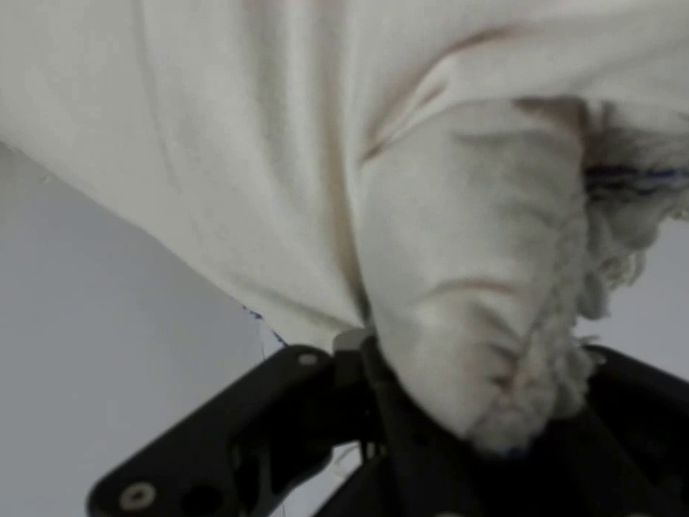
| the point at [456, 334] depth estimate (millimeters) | 99 |
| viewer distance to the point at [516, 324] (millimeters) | 98 |
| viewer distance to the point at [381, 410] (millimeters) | 95 |
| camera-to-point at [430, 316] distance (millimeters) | 103 |
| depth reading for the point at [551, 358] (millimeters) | 99 |
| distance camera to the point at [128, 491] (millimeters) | 80 |
